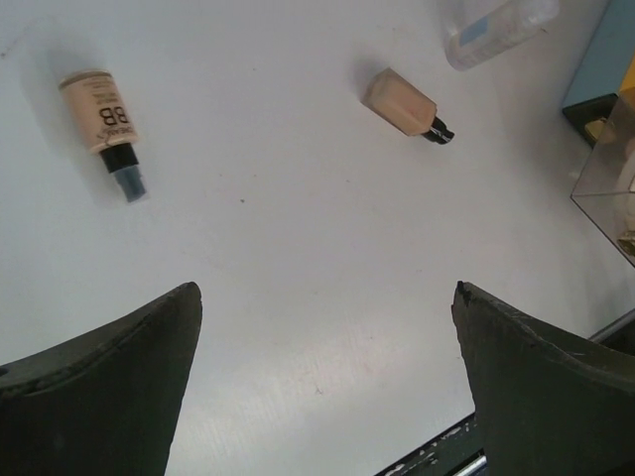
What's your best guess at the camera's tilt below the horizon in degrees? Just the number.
66
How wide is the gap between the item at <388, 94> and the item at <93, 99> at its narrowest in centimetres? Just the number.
20.8
